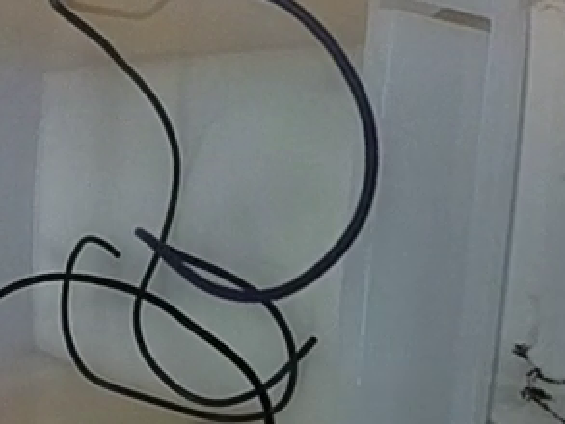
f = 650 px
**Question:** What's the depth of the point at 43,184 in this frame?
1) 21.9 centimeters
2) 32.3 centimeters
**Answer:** 1)

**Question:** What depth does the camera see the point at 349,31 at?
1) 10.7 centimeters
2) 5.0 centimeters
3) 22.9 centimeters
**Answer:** 1)

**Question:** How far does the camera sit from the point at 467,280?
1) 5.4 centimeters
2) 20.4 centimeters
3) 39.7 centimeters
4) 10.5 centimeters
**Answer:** 4)

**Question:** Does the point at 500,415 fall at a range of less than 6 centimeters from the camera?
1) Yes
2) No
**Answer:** 2)

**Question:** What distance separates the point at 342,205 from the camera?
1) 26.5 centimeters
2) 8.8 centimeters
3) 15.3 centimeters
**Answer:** 3)

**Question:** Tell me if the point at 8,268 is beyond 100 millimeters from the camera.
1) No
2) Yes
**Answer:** 2)

